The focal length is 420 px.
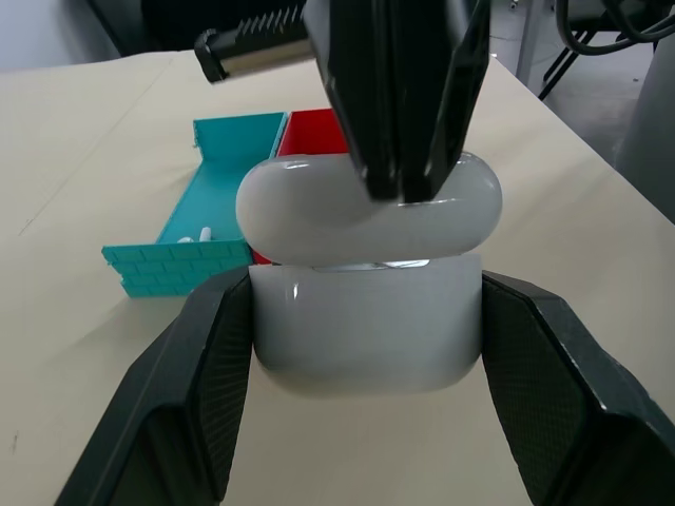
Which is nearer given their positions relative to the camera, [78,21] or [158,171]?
[158,171]

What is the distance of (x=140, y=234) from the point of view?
303 millimetres

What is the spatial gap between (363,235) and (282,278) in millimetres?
19

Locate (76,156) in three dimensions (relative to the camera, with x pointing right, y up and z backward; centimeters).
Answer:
(-27.5, 10.4, -43.5)

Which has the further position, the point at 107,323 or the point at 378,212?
the point at 107,323

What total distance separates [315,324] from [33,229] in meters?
0.35

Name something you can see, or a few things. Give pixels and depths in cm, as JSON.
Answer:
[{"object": "white case", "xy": [364, 316], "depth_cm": 8.2}]

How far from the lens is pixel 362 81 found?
0.06 meters

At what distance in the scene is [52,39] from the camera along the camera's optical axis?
0.89m

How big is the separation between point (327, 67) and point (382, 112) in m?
0.01

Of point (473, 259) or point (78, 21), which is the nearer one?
point (473, 259)

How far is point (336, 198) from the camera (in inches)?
3.03

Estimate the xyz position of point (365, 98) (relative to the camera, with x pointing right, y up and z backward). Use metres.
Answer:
(0.004, 0.025, -0.066)

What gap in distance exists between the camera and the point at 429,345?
0.270 feet

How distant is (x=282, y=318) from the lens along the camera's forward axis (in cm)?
8.5

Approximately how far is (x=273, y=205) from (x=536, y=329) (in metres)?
0.05

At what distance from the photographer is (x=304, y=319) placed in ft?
0.27

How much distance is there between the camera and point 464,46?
0.216 ft
